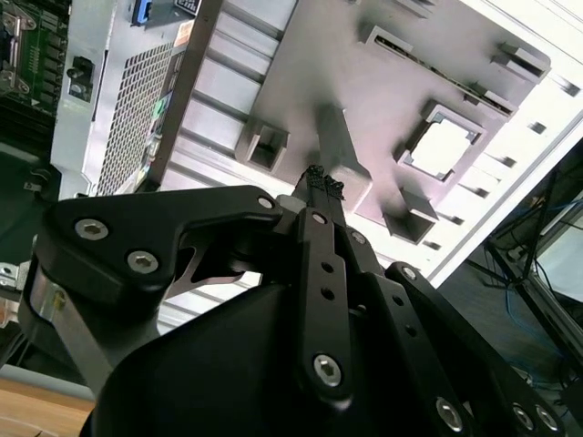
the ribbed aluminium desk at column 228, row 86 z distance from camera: 33 centimetres.
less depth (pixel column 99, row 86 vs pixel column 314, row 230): Pixel column 314, row 230.
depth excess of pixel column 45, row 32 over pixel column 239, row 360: 22 centimetres.
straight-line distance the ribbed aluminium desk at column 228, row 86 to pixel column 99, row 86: 17 centimetres.
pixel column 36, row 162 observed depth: 34 centimetres.
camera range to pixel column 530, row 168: 37 centimetres.
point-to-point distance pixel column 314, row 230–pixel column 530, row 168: 35 centimetres.
